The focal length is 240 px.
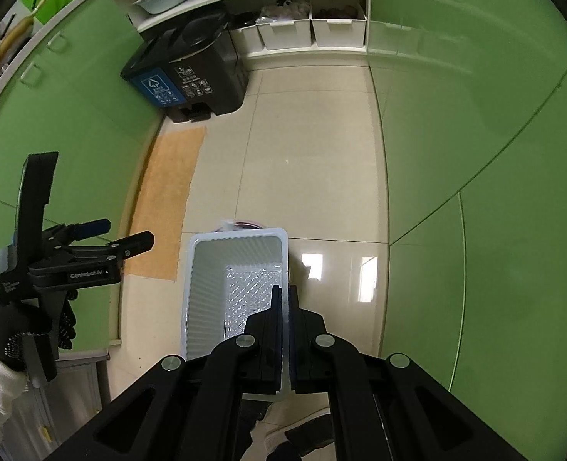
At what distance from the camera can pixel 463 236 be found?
0.208 meters

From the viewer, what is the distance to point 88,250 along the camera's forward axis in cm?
13.9

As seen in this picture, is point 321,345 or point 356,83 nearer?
point 321,345

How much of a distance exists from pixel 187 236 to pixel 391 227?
2.090ft

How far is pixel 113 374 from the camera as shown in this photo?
691 millimetres

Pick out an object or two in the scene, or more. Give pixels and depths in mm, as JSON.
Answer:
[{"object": "white tray", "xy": [205, 283], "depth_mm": 128}]

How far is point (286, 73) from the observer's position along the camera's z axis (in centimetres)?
86.4

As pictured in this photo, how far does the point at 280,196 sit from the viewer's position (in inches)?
28.40

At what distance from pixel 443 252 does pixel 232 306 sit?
27.4 cm

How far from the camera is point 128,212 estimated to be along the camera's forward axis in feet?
2.636

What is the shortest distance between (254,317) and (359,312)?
0.578 meters

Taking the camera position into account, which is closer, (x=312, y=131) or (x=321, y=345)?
(x=321, y=345)

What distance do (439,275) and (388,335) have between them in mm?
308

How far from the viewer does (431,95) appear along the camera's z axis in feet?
0.872

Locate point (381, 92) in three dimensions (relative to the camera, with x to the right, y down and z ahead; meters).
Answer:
(0.316, -0.448, 0.621)

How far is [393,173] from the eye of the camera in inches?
22.36

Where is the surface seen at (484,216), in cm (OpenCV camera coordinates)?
(19.5, -1.6, 16.7)

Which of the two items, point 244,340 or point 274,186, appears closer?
point 244,340
